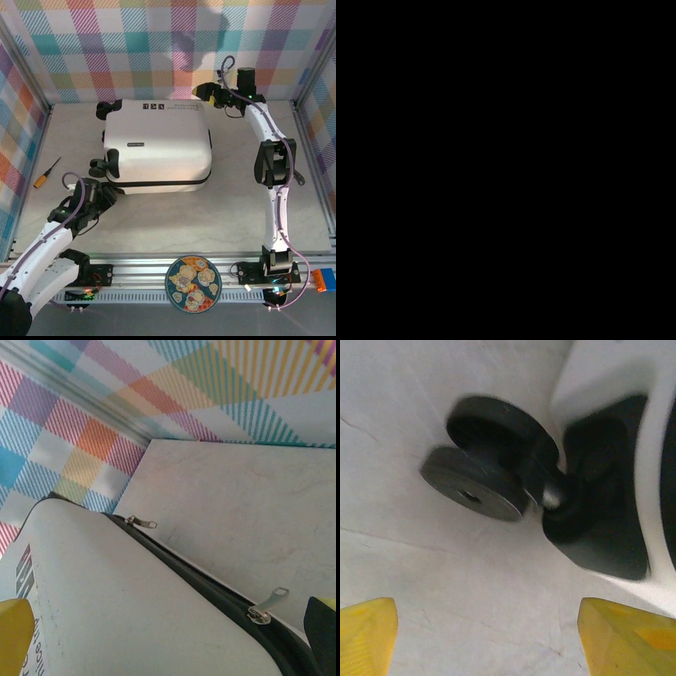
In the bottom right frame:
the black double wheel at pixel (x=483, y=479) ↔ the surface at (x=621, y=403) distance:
7.3 cm
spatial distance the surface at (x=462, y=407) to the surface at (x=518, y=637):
14.5 cm
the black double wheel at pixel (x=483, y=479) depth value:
11.5 cm
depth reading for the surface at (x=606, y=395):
13.7 cm
